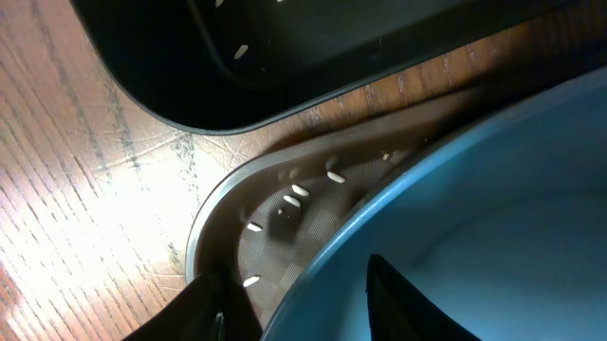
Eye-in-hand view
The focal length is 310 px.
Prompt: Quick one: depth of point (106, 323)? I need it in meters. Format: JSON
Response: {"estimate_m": 0.136}

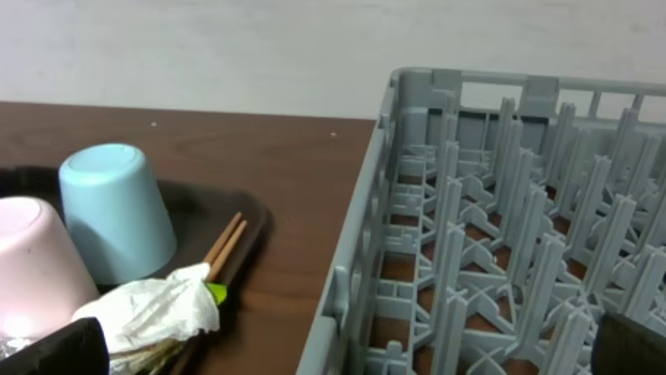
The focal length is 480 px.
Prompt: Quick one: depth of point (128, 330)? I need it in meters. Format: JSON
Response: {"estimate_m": 0.269}

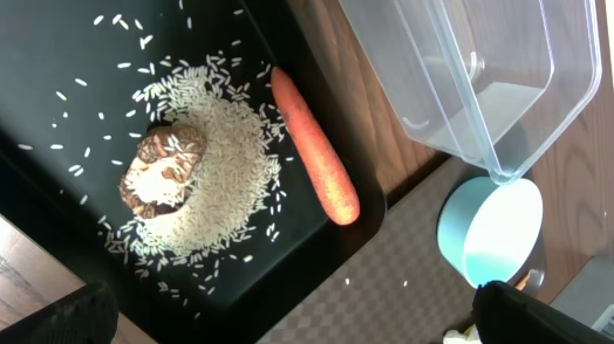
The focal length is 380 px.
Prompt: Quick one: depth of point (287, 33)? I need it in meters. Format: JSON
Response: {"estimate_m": 0.240}

